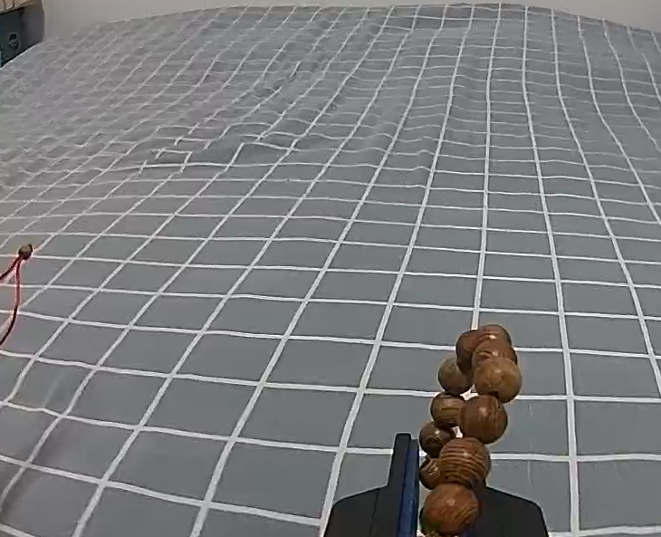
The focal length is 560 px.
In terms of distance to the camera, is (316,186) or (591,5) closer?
(316,186)

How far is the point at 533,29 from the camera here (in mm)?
866

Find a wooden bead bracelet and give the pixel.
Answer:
(459, 469)

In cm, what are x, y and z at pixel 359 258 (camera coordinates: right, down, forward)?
(1.9, -0.7, 37.9)

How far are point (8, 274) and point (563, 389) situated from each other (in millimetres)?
406

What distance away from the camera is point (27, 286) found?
0.380 metres

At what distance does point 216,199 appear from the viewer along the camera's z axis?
48.2cm

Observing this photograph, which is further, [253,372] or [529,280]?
[529,280]

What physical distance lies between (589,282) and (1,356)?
0.384 meters

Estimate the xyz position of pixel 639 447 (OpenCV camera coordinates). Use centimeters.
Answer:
(13.7, 8.0, 21.2)

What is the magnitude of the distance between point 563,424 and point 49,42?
133.7 centimetres

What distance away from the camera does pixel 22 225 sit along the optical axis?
0.478m

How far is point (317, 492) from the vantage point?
215 mm

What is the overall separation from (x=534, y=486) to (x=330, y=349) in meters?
0.130

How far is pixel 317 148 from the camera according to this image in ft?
1.871

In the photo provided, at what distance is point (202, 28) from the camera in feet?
3.300

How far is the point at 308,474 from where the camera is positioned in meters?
0.223

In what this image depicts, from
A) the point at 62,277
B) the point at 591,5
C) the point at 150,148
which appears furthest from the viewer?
the point at 591,5
